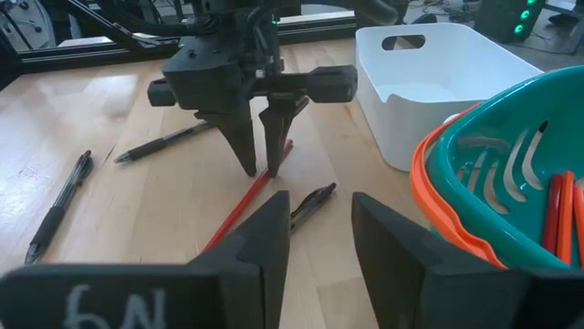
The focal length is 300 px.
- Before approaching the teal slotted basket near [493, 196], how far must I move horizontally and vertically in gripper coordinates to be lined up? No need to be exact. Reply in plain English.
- The gripper should go 16 cm to the right and 5 cm down.
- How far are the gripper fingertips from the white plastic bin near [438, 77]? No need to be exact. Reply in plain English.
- My estimate: 37 cm.
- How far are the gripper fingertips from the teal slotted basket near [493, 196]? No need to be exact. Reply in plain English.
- My estimate: 20 cm.
